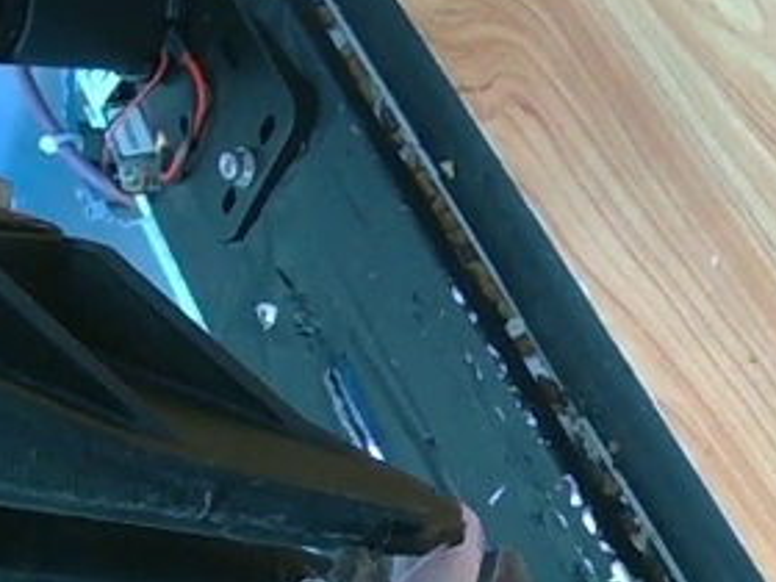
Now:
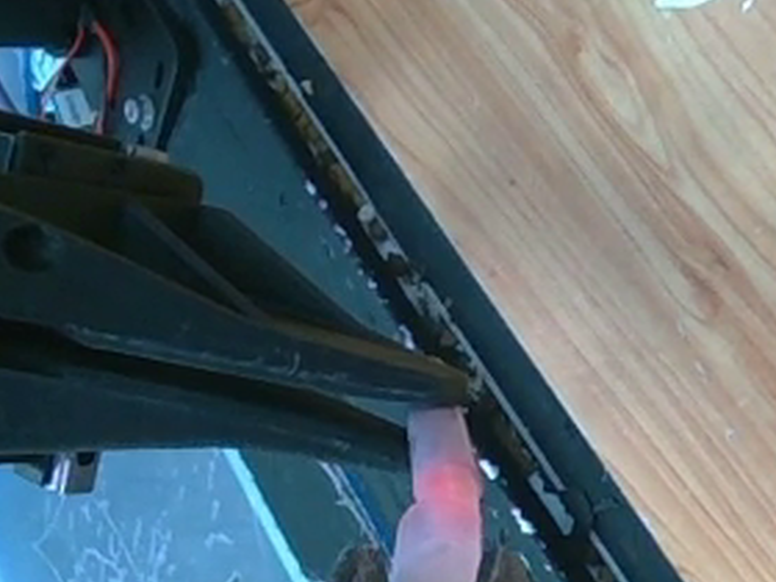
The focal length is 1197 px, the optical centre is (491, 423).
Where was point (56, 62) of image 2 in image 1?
[126, 86]
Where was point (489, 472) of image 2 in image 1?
out of view
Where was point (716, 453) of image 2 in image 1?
out of view
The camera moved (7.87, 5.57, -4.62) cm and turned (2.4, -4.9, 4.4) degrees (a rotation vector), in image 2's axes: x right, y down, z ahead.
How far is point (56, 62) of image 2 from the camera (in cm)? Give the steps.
Match in image 1: (126, 86)
Lens distortion: small
Without the rotation = (126, 86) rotated by (-2.4, 4.9, -4.4) degrees = (216, 170)
Shift in x = 216 − 56 = 160 px
Pixels from centre = 216 − 491 = -275 px
Depth = (focal length × move right − pixels from centre × move ahead) / shift = (1197 × 7.87 − (-275) × (-4.62)) / 160 = (9420.39 − 1270.5) / 160 = 8149.89 / 160 = 50.9 cm
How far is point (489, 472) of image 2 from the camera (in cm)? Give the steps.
Match in image 1: out of view, so can't triangulate
Depth ≈ 35.1 cm
